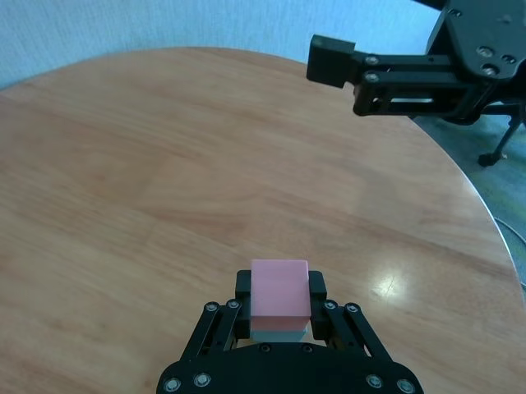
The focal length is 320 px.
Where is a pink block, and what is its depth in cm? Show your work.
Position in the image: (280, 297)
Endpoints: (280, 260), (280, 330)
Size in the image = 330 − 260 = 70 px
True size ≈ 3.5 cm
Distance from the camera = focal length × true size / size in the image = 320 × 3.5 / 70 = 16.0 cm
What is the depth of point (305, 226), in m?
0.29
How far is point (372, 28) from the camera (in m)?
0.85
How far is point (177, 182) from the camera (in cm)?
31.6
